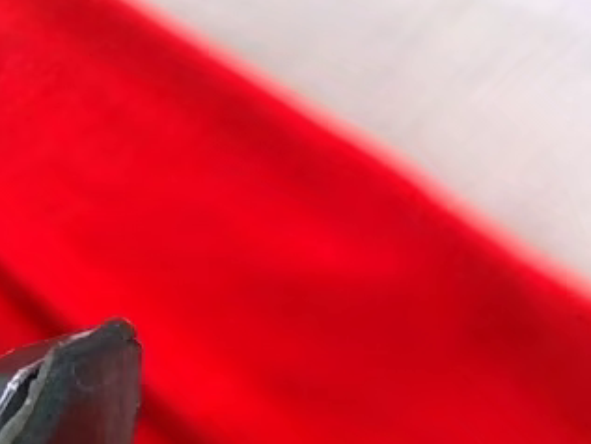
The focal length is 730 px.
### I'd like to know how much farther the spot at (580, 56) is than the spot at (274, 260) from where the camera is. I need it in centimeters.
3.6

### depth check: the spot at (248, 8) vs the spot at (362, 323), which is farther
spot at (248, 8)

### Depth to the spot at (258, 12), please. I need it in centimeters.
18.2

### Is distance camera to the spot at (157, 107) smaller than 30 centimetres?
Yes

